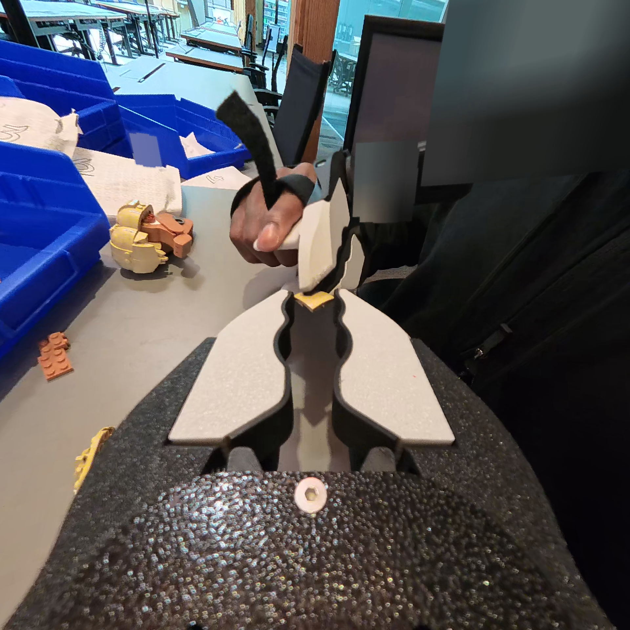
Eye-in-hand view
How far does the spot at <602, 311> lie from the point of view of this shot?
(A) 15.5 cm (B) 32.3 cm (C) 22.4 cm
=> (A)
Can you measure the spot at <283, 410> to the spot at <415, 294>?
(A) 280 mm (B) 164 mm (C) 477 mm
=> (A)
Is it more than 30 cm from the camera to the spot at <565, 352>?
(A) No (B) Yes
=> (A)
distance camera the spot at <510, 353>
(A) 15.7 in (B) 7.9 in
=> (B)
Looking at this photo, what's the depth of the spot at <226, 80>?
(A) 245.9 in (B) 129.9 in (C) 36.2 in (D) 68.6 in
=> (D)
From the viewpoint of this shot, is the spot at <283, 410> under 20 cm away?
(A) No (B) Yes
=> (B)
